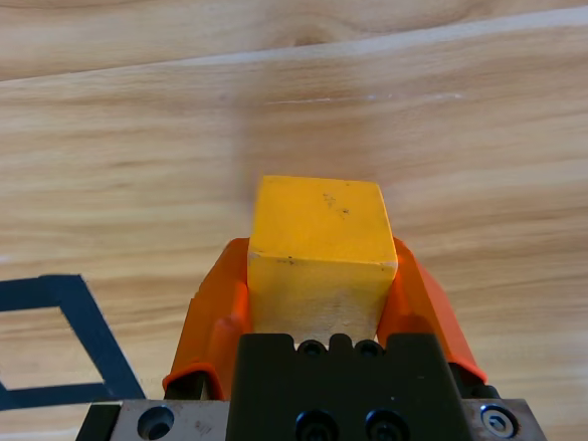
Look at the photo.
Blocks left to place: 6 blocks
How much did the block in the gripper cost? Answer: The photo can't show that.
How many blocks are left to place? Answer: There are 6 blocks left to place.
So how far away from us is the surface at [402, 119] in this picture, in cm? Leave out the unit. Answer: 14.4
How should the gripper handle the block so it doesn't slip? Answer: Keep a steady, even grip on opposite sides and move it smoothly.
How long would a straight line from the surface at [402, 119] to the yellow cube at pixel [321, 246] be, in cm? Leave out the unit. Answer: 6.3
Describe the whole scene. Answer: A gripper with orange fingers and a black body holds a yellow cube above a light wood-grain surface. Part of a dark outlined shape is visible on the surface at the left.
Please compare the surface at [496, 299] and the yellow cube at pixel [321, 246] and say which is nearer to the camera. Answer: yellow cube at pixel [321, 246]
